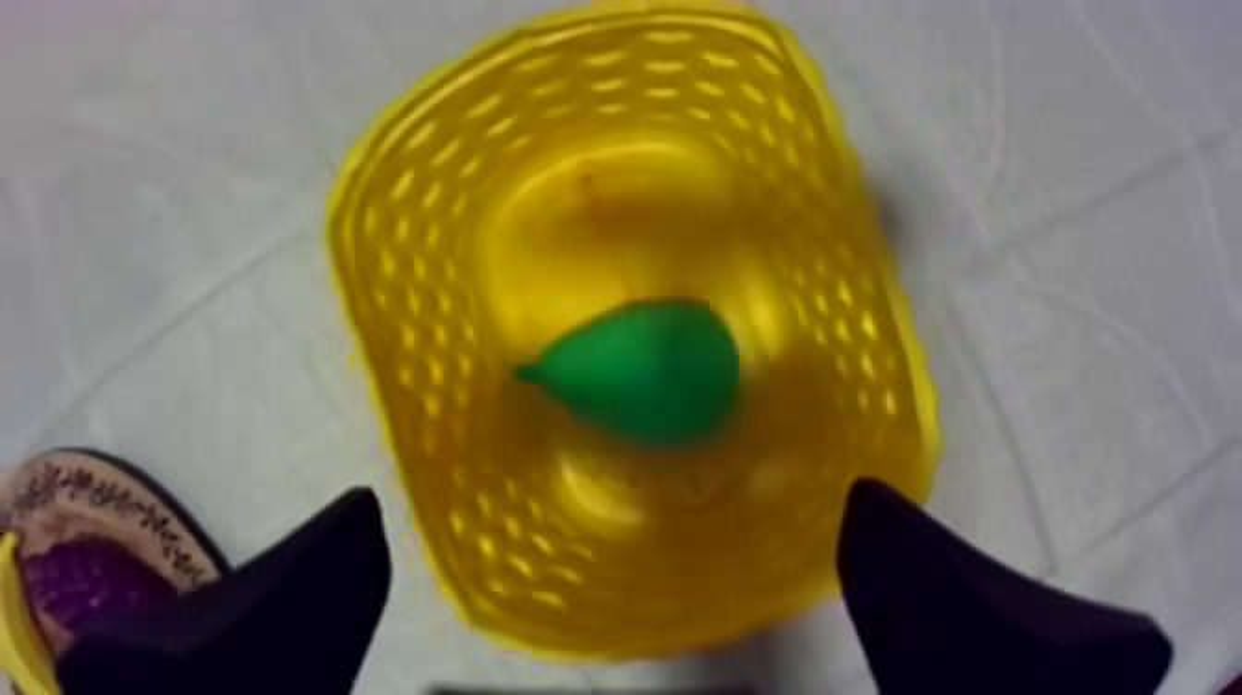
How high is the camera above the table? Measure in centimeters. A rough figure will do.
The camera is at 32 cm.
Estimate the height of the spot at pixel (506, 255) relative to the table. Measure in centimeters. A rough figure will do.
Its height is 0 cm.
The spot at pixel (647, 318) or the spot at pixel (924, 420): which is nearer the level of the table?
It's the spot at pixel (647, 318).
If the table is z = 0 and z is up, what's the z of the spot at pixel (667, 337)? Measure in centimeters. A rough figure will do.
It's 5 cm up.
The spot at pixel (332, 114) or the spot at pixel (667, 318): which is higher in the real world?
The spot at pixel (667, 318) is higher.
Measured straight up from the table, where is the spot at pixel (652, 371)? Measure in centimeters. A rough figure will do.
Its height is 5 cm.
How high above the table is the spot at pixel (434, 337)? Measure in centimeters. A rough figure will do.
It's 5 cm up.
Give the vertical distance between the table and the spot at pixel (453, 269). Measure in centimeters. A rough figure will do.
Its height is 3 cm.
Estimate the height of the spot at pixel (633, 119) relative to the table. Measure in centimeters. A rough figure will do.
Its height is 2 cm.
